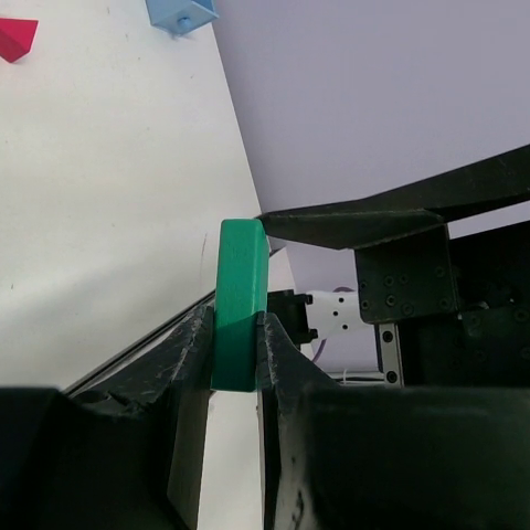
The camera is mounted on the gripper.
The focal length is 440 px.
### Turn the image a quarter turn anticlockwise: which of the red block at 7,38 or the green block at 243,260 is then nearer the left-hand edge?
the red block

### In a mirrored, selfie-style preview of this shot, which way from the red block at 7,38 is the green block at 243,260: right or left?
left

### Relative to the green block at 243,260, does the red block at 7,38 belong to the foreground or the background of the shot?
the background

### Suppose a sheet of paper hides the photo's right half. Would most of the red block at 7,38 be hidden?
no

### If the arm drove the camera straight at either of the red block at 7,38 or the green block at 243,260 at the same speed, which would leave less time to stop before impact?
the green block

